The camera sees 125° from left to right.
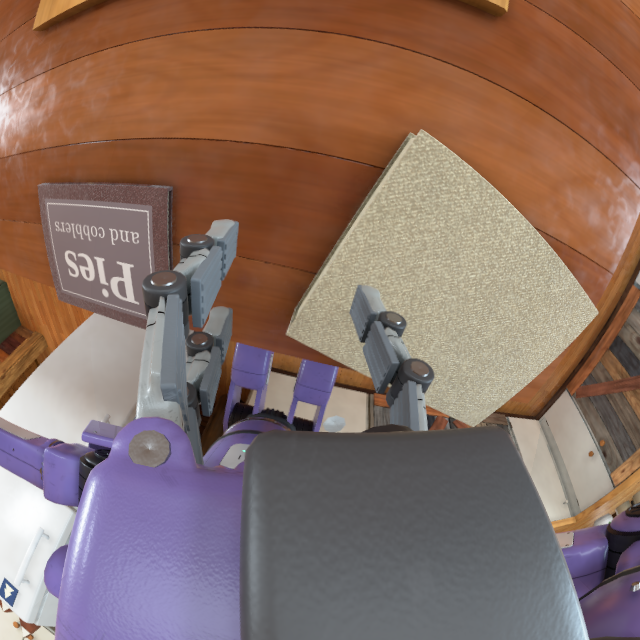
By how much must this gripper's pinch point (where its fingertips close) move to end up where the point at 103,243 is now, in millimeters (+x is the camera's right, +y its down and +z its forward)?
(-264, -92, 141)

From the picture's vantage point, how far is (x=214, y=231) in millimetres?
123

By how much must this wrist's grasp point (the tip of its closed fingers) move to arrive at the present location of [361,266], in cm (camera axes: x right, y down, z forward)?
(4.8, -3.8, 8.6)

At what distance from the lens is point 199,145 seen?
23.7 cm

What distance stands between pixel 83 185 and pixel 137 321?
0.665 feet

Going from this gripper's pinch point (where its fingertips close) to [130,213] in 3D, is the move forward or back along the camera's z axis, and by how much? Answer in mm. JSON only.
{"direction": "forward", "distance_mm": 117}

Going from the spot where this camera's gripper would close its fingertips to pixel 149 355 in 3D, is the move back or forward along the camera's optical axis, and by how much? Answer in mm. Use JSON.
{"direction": "back", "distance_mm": 91}

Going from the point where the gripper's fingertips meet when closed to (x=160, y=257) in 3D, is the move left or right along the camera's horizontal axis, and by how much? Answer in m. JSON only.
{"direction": "left", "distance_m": 0.171}

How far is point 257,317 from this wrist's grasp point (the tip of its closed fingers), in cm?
19.9

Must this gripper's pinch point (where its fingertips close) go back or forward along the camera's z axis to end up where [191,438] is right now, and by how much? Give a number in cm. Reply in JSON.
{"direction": "back", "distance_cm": 5.6}

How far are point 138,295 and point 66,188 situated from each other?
18.7cm

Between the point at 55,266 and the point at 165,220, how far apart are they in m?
0.258

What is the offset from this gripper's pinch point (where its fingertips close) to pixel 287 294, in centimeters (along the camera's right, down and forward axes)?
(-2.3, -2.2, 16.7)

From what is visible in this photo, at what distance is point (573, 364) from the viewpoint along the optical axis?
1411mm

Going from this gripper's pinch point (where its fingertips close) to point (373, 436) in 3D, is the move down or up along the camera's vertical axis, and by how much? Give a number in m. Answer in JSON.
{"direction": "down", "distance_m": 0.018}

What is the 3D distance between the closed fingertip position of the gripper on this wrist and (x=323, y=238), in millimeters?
148

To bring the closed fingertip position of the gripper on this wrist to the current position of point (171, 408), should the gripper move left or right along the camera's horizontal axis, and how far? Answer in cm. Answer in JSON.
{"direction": "left", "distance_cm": 1.8}

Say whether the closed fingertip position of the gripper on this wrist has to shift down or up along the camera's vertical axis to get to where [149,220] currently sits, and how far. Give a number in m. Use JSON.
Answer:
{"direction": "up", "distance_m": 0.104}

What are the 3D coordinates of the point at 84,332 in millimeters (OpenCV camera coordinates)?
(-1222, 65, 1174)

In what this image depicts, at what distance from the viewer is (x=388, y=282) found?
24.5 cm
